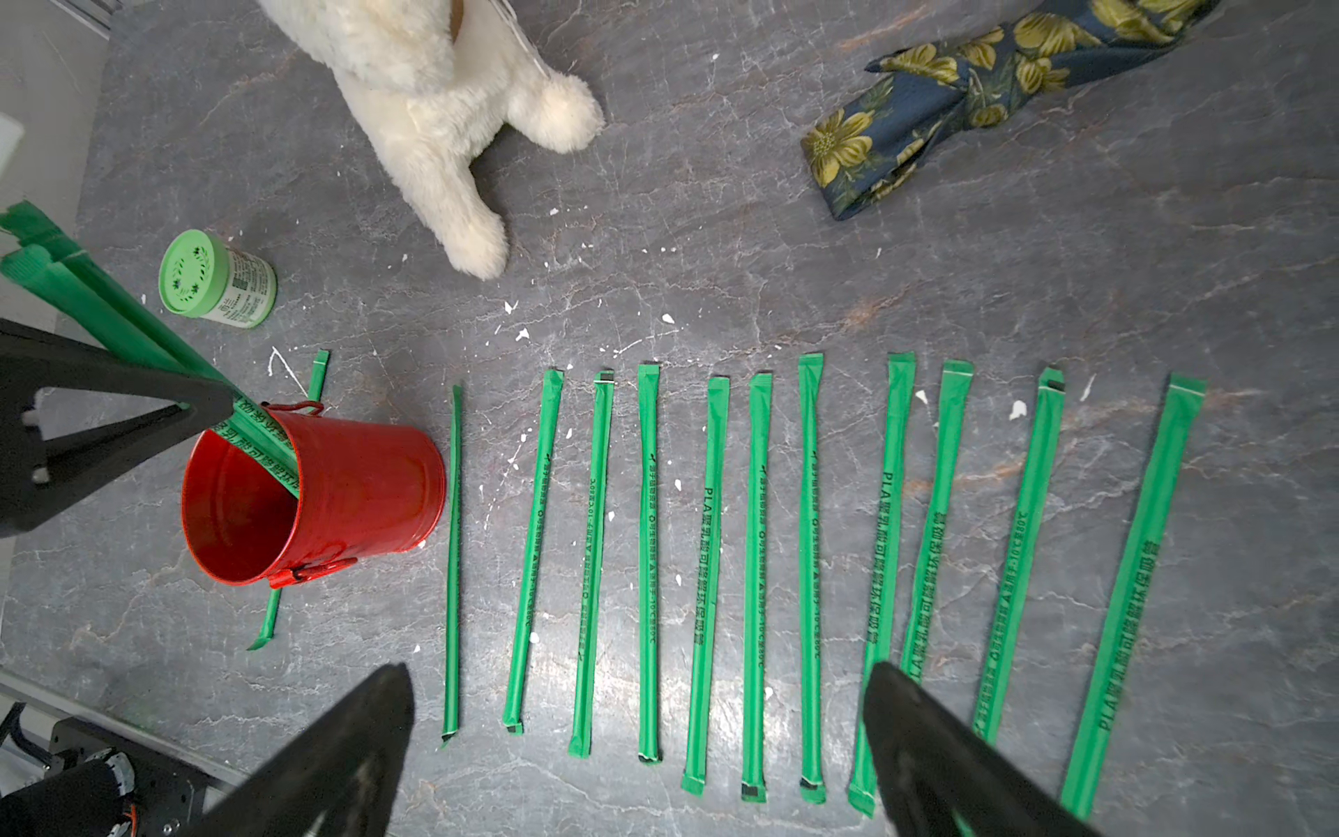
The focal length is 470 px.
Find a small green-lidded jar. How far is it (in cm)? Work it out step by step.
Pixel: (216, 283)
Edge pixels: (209, 318), (227, 246)
Size in pixels = √((227 − 209)² + (318 − 246)²) = 74 px
True size ≈ 5.8 cm
Depth = focal length × true size / size in pixels = 470 × 5.8 / 74 = 36.8 cm
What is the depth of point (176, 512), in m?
0.44
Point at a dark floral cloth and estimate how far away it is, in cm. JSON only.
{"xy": [946, 88], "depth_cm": 25.4}
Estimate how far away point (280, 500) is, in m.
0.32
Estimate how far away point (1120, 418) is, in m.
0.25
